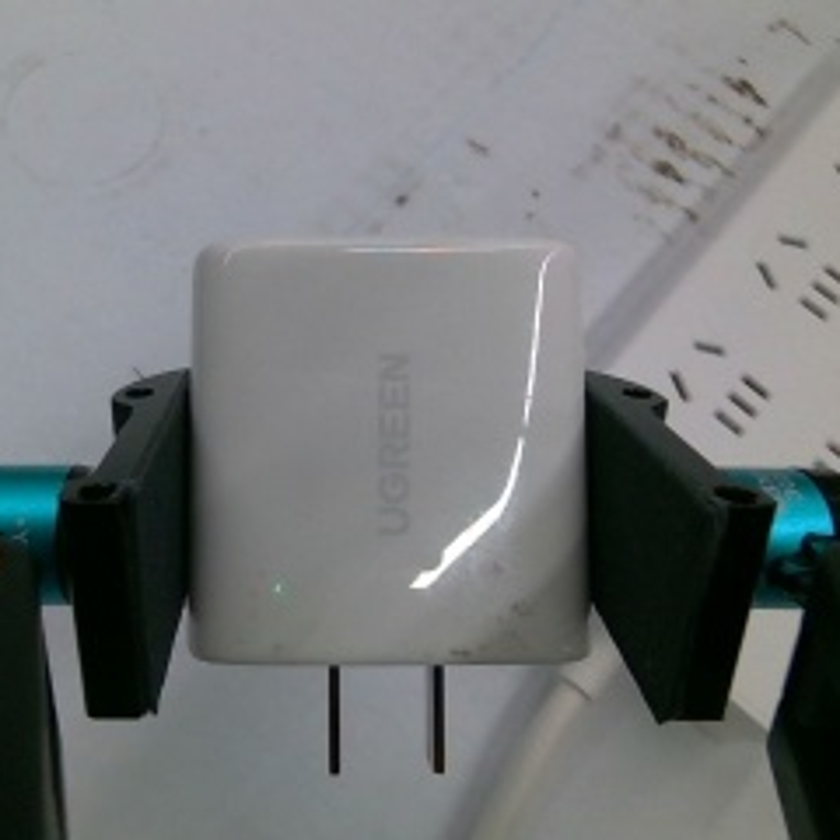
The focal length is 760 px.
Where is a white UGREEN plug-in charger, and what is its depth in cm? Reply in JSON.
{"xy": [390, 355], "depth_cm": 9.3}
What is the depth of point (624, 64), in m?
0.250
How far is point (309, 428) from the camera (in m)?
0.093
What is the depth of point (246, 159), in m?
0.232
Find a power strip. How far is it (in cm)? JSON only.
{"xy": [838, 344], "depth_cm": 19.1}
